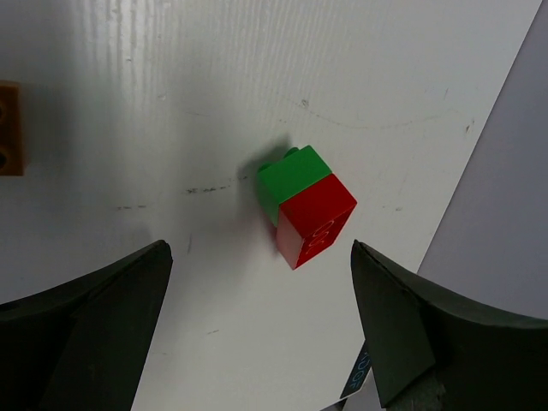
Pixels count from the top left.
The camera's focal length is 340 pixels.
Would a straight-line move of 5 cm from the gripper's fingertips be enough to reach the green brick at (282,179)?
yes
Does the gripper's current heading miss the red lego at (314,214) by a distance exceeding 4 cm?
no
